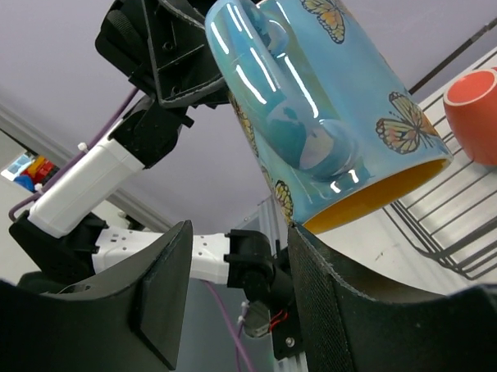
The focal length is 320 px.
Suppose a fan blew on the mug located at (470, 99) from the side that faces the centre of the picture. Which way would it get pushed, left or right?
Right
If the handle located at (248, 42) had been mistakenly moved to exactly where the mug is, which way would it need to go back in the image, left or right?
Left
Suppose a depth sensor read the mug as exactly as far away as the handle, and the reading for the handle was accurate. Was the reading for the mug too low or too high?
Too low
